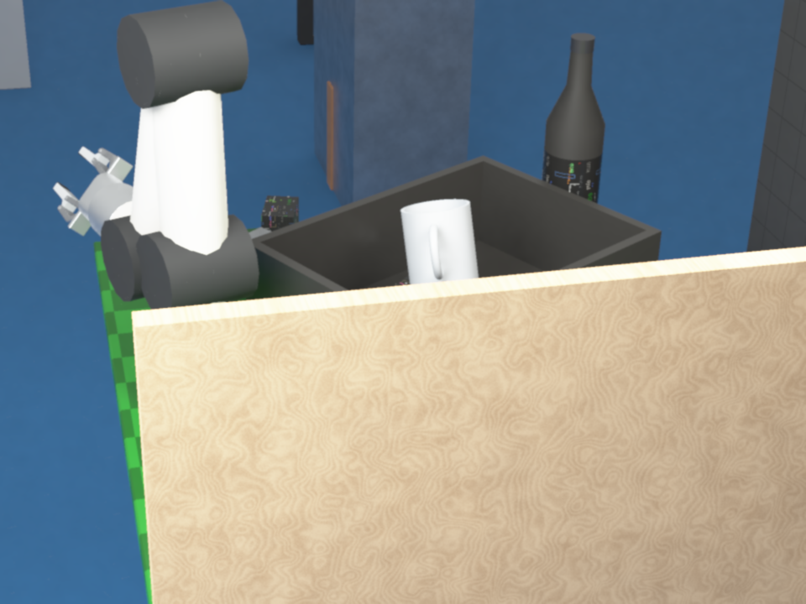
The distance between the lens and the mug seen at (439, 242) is 1.71 meters.
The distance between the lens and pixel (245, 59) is 1.50 meters.
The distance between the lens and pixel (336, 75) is 3.86 meters.
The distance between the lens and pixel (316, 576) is 1.07 meters.
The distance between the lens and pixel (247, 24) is 5.29 meters.
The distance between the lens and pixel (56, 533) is 2.71 meters.
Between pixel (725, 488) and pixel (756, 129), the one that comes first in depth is pixel (725, 488).
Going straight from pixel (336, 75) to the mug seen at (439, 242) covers 2.22 meters.
